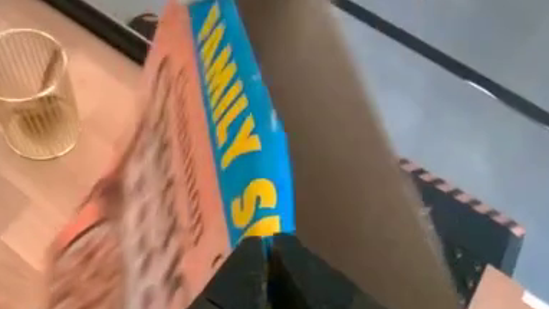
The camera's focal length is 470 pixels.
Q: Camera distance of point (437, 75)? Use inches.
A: 74 in
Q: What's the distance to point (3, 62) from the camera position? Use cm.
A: 41 cm
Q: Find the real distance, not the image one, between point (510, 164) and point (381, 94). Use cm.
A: 50 cm
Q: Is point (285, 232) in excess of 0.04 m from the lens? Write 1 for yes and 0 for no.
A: 1
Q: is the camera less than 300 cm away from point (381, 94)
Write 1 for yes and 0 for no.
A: 1
